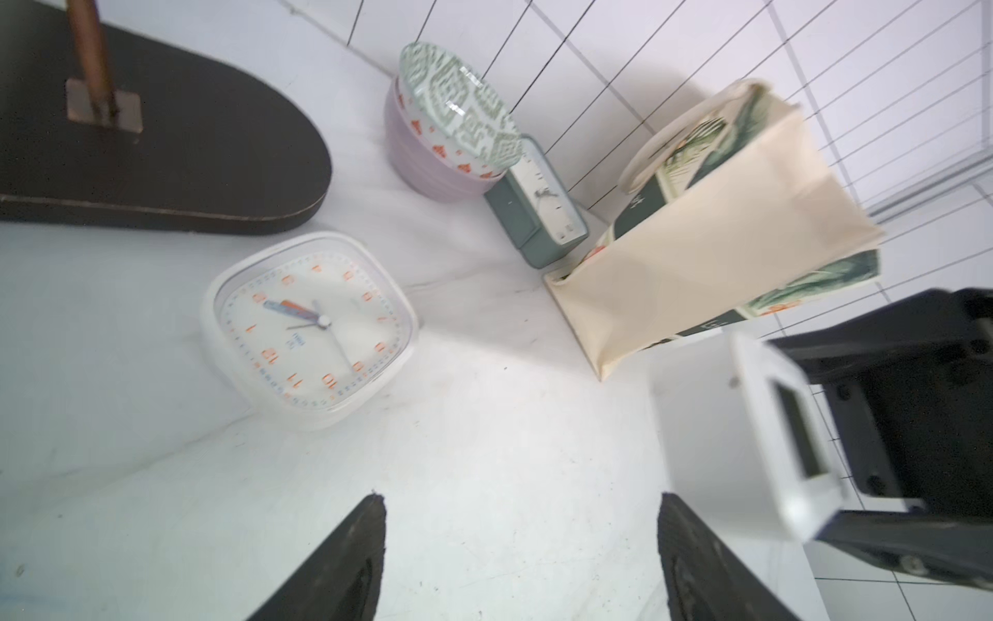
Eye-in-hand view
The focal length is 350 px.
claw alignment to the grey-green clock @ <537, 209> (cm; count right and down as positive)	[2.6, -0.9]
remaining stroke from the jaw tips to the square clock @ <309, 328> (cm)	10.2
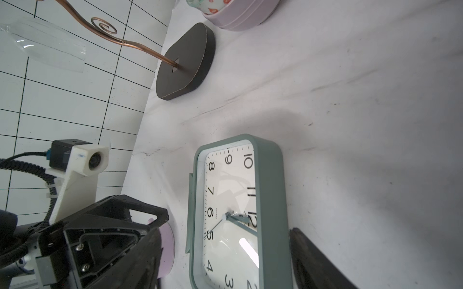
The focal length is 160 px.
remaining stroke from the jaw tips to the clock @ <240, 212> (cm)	4.8
